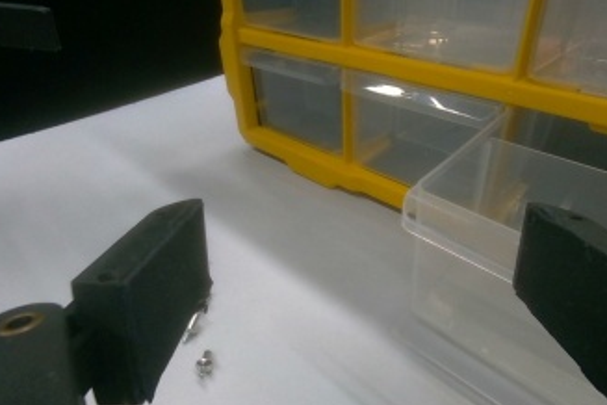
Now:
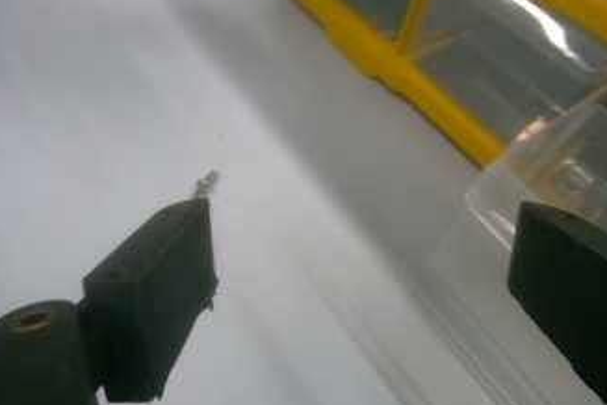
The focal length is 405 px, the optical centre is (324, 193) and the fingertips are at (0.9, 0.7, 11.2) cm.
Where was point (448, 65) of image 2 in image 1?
[393, 161]
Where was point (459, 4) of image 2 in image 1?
[386, 112]
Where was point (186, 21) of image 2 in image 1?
[171, 185]
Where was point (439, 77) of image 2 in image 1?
[386, 170]
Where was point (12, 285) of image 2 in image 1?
out of view
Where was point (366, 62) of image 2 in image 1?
[324, 176]
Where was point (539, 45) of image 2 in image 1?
[439, 115]
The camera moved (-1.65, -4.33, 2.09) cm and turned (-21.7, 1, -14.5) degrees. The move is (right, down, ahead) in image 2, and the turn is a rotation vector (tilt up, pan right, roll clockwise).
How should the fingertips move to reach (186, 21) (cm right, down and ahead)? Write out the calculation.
Match in image 1: (171, 185)
Lens distortion: small
Corrected for the turn = (171, 185) rotated by (21.7, -1, 14.5) degrees = (175, -22)
Parallax in y = -22 − 21 = -43 px
Pixels from centre = -22 − 193 = -215 px
Depth = (focal length × move down − pixels from centre × move ahead) / parallax = (405 × (-4.33) − (-215) × 2.09) / (-43) = (-1753.65 − (-449.35)) / (-43) = -1304.3 / (-43) = 30.3 cm
Right of the camera = (x − centre x) × depth / focal length = (186 − 324) × 30.3 / 405 = -10.3 cm
Down from the camera = (y − centre y) × depth / focal length = (21 − 193) × 30.3 / 405 = -12.9 cm
From the fingertips = (right, down, depth) − fingertips = (-10.3, -12.9, 30.3) − (0.9, 0.7, 11.2) = (-11.2, -13.6, 19.1) cm
Would closing now pinch that exact spot? no
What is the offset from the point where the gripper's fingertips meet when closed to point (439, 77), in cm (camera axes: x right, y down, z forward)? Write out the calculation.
Match in image 1: (386, 170)
Lens distortion: small
Corrected for the turn = (386, 170) rotated by (21.7, -1, 14.5) degrees = (409, 25)
Parallax in y = 25 − 77 = -52 px
Pixels from centre = 25 − 193 = -168 px
Depth = (focal length × move down − pixels from centre × move ahead) / parallax = (405 × (-4.33) − (-168) × 2.09) / (-52) = (-1753.65 − (-351.12)) / (-52) = -1402.53 / (-52) = 27.0 cm
Right of the camera = (x − centre x) × depth / focal length = (439 − 324) × 27.0 / 405 = 7.7 cm
Down from the camera = (y − centre y) × depth / focal length = (77 − 193) × 27.0 / 405 = -7.7 cm
From the fingertips = (right, down, depth) − fingertips = (7.7, -7.7, 27.0) − (0.9, 0.7, 11.2) = (6.8, -8.4, 15.8) cm
Would closing now pinch that exact spot? no
